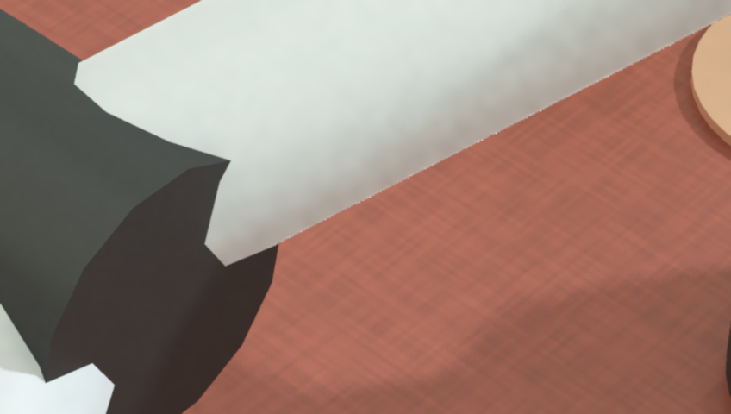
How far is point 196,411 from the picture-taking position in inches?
34.37

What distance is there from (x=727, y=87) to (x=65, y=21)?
23.0 centimetres

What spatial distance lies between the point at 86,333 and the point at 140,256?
0.067ft

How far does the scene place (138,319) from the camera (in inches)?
25.40

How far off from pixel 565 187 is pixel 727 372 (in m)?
0.100

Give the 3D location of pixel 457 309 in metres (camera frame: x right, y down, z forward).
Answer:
(0.029, 0.032, 0.905)

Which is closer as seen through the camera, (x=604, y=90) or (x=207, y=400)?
(x=207, y=400)

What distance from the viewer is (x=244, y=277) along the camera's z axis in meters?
0.672

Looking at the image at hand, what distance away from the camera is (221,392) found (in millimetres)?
879

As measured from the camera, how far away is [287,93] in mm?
642

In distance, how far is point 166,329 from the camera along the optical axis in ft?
2.154

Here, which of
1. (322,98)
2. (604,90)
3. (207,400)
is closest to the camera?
(322,98)

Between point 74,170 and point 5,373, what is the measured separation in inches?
1.83

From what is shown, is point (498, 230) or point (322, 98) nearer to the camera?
point (322, 98)

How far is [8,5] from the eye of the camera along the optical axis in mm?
1011

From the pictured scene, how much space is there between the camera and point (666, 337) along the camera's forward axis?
89.7 centimetres

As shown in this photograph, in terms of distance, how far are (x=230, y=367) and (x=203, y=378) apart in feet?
0.680

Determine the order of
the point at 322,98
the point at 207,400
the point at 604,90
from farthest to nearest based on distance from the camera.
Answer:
1. the point at 604,90
2. the point at 207,400
3. the point at 322,98

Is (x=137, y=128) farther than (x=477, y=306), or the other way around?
(x=477, y=306)

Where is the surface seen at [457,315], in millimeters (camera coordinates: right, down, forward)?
(29, 34, 903)

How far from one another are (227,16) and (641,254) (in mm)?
303

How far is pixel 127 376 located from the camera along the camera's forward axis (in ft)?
2.143

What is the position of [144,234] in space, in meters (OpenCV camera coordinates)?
(-0.048, 0.006, 0.631)
